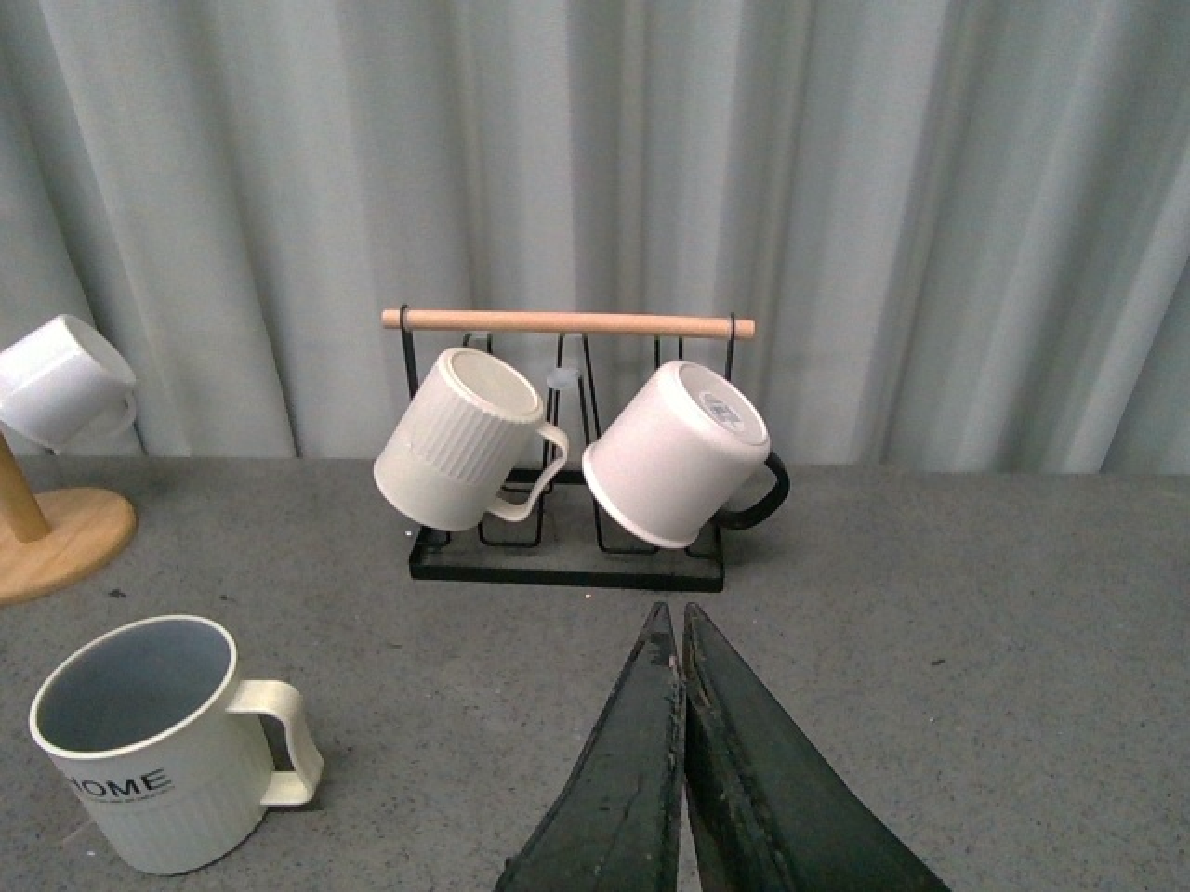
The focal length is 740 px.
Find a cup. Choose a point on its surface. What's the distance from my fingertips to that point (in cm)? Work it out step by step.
Where the fingertips would meet: pixel (654, 621), depth ≈ 10.0 cm
Cup: pixel (145, 720), depth ≈ 35.8 cm
Forward = object depth - fingertip depth = 35.8 - 10.0 = 25.8 cm
Right of the fingertips ≈ -22.8 cm
Down from the fingertips ≈ 10.7 cm
Total distance = sqrt(forward^2 + right^2 + down^2) = sqrt(25.8^2 + (-22.8)^2 + 10.7^2) = 36.1 cm
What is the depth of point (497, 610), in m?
0.506
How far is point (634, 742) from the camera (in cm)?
7.2
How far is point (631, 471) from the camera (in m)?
0.450
